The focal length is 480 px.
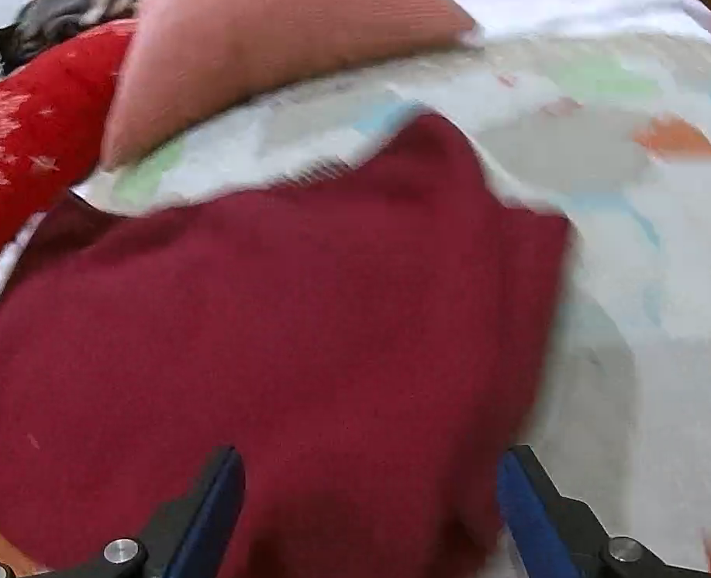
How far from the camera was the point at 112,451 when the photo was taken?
18.5 cm

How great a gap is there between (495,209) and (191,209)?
206mm

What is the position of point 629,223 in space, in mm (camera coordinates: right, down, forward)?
(138, -36, 214)

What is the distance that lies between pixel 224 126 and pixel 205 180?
8.5cm

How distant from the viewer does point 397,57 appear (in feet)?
1.54

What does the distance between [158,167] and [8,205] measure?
234 mm

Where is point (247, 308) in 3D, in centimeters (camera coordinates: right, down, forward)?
(-5.1, 0.9, 22.2)

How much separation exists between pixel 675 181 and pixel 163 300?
0.969 feet

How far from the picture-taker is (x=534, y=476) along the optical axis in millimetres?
92

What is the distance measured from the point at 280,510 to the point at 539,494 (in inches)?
3.54

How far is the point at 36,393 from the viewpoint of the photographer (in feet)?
0.73

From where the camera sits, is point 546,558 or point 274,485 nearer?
point 546,558

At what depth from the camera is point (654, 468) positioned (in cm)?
13.3

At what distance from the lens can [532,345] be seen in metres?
0.17

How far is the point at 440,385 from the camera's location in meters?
0.16

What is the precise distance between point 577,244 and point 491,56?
0.30m

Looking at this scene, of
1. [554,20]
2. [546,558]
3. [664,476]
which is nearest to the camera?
[546,558]

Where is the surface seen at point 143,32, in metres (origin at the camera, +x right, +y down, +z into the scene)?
(-0.254, -0.315, 0.479)

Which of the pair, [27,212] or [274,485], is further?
[27,212]

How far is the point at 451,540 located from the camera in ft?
0.44

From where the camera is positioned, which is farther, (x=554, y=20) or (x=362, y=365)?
(x=554, y=20)

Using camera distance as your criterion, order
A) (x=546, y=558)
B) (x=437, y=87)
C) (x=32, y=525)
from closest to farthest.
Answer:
(x=546, y=558)
(x=32, y=525)
(x=437, y=87)

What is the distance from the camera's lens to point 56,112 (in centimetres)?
53.3
